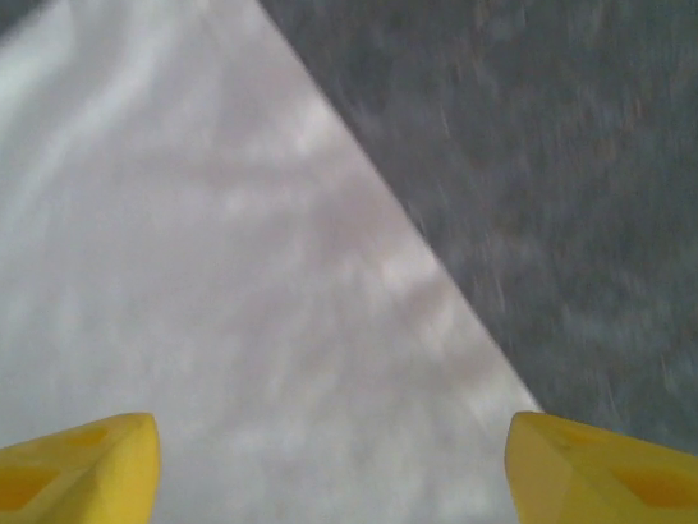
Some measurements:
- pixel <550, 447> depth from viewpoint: 8 centimeters
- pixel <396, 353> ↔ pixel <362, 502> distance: 6 centimeters
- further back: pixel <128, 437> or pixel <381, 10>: pixel <381, 10>
